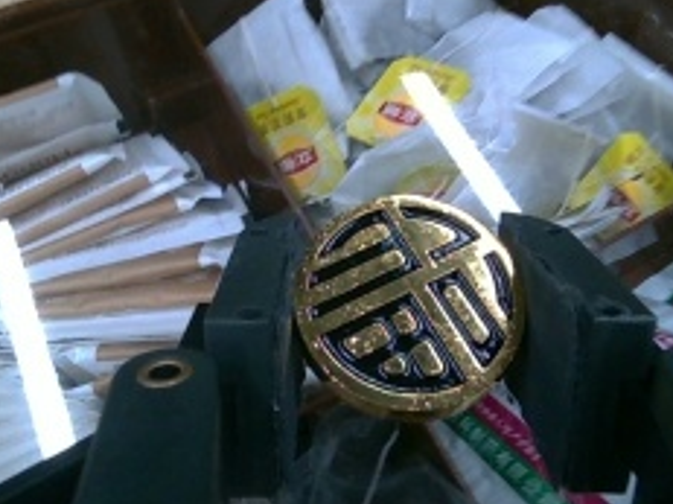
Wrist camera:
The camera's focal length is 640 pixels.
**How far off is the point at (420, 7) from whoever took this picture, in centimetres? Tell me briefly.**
The camera is separated from the point at (420, 7) by 19.7 centimetres.

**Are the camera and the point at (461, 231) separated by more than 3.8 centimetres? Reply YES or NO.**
YES

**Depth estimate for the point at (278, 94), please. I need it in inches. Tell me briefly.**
The point at (278, 94) sits 7.2 inches from the camera.

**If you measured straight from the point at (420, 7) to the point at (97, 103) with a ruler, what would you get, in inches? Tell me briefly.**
The Euclidean distance from the point at (420, 7) to the point at (97, 103) measures 4.0 inches.

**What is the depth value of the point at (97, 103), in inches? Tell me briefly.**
Seen from the camera, the point at (97, 103) lies at a depth of 6.9 inches.

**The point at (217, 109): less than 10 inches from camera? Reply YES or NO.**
YES

